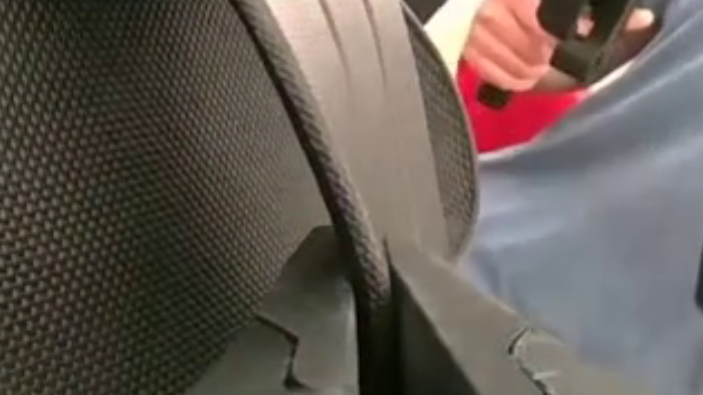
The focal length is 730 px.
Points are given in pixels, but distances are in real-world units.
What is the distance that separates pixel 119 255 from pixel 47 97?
37 millimetres

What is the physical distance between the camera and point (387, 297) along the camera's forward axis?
3.54 inches

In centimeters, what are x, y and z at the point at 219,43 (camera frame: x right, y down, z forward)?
(-3.1, -3.6, 16.5)

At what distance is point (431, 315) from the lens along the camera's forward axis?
3.09 inches

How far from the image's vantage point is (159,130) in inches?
6.29

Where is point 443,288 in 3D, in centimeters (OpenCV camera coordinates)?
(1.0, 1.0, 8.5)

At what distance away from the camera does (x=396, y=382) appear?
0.093 m

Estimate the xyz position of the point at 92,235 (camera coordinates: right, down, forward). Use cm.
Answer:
(-5.5, 0.8, 15.0)

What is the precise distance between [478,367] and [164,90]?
0.114 m

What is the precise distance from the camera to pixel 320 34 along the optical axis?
3.90 inches

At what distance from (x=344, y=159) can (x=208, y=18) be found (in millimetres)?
88

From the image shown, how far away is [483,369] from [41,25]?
0.118 m

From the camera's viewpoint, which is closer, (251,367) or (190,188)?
(251,367)

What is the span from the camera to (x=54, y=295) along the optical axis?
0.477 ft

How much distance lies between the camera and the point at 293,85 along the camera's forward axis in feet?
0.284

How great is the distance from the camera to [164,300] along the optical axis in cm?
15.9

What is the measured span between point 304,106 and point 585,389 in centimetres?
4.4

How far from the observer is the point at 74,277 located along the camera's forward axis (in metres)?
0.148

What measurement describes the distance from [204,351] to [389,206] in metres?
0.078
